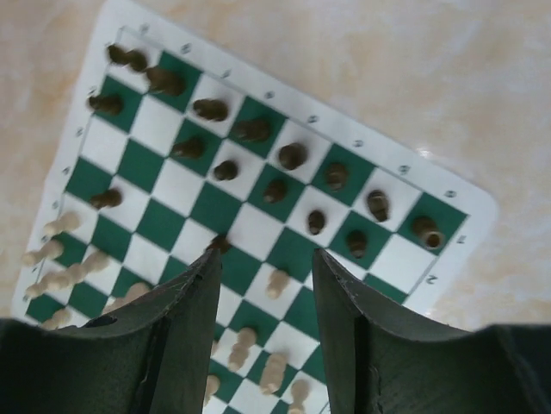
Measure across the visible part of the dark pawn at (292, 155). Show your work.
Actual size ≈ 1.7 cm
Endpoints: (292, 143), (292, 169)
Size in pixels = 169 - 143 = 26 px
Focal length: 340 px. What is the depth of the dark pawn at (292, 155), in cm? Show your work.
Depth = focal length · actual size / size in pixels = 340 · 1.7 / 26 = 22.2 cm
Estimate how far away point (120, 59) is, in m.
0.236
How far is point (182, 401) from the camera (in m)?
0.082
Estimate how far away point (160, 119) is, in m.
0.269
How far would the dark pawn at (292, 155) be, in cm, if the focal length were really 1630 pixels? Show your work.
Depth = focal length · actual size / size in pixels = 1630 · 1.7 / 26 = 106.6 cm
